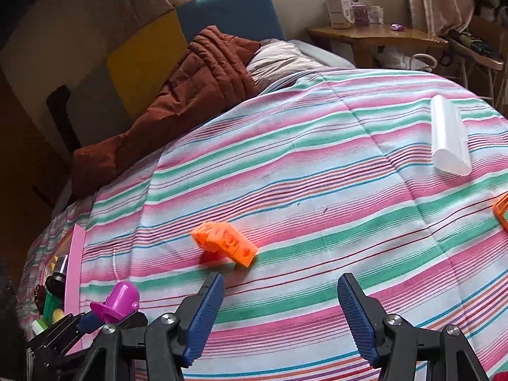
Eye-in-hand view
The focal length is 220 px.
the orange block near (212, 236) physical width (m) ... 0.022
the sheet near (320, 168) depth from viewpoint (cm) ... 23.4
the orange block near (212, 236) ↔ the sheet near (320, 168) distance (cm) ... 13.7
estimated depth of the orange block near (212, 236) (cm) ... 17.1
